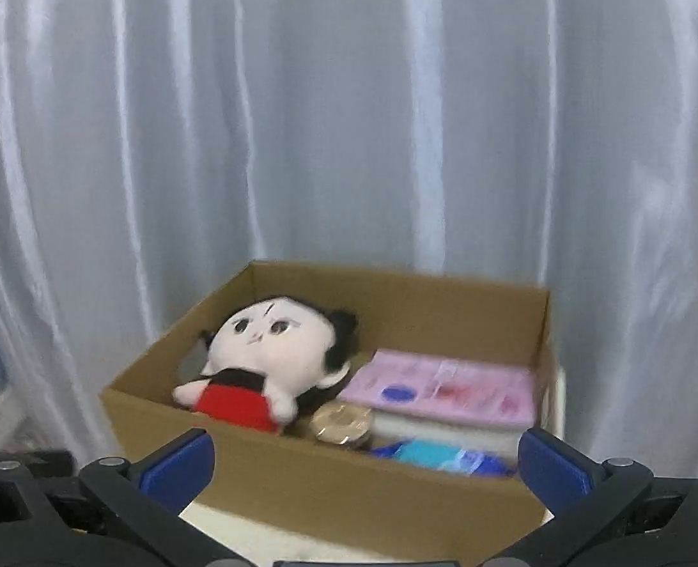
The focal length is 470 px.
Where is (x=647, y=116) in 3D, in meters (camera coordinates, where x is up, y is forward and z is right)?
(0.183, 0.401, 0.307)

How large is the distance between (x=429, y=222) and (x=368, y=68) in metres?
0.183

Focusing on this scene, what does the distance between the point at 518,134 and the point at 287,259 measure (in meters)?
0.310

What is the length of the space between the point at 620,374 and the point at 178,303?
57.2cm

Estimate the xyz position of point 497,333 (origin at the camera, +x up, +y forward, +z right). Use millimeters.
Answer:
(-49, 457, 148)

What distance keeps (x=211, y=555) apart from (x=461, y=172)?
480mm

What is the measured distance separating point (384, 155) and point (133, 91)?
0.976 feet

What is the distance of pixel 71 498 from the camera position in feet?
0.230

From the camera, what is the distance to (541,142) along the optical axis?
459mm

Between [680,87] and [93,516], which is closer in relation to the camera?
[93,516]

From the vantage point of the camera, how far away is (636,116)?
40.6 centimetres

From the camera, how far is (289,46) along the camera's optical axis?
484 millimetres

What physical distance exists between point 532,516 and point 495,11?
1.506 feet

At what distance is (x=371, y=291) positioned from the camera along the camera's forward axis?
0.501 metres

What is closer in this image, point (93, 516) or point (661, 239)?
point (93, 516)

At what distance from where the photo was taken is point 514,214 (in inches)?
19.64

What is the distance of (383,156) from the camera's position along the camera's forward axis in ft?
1.643

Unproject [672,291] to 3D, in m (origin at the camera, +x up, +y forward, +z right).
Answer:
(-0.002, 0.460, 0.376)

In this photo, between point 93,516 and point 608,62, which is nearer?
point 93,516

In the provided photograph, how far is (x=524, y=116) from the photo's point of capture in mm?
451

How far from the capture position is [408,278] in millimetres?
480
